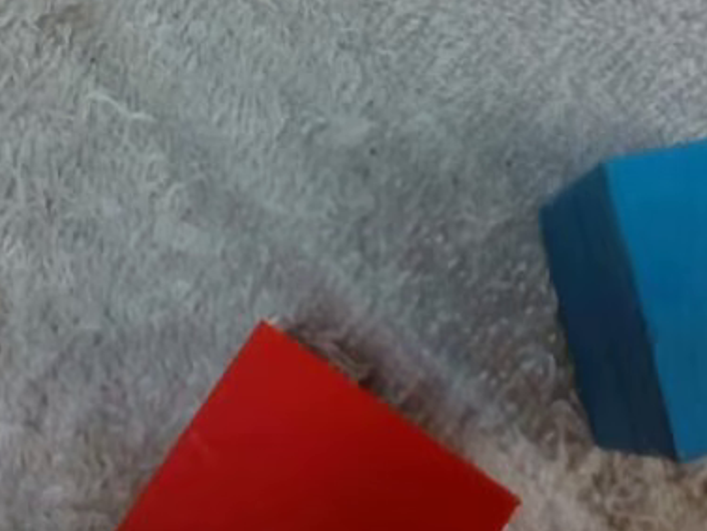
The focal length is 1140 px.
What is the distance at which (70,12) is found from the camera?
18.8 centimetres

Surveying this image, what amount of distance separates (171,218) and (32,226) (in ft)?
0.074

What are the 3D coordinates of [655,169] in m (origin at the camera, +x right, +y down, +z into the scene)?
(0.038, -0.012, 0.144)

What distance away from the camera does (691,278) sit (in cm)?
14.3

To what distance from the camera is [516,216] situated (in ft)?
0.627

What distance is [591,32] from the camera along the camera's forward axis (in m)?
0.195

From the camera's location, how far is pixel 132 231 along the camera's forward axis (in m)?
0.187

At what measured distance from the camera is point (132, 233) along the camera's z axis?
187 mm

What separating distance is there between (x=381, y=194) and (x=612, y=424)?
0.052 metres

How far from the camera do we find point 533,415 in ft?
0.618

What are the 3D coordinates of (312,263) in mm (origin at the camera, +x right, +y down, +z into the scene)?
(-7, 0, 189)

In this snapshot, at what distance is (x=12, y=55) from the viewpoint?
187 millimetres

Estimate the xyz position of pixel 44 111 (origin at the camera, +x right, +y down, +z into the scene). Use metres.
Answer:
(-0.051, -0.025, 0.187)

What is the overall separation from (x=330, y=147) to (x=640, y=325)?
0.214 feet

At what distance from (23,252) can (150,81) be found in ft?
0.115

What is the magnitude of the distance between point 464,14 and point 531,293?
0.160 feet

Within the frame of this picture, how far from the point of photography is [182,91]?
189mm

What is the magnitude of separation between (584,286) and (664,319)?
0.084 feet
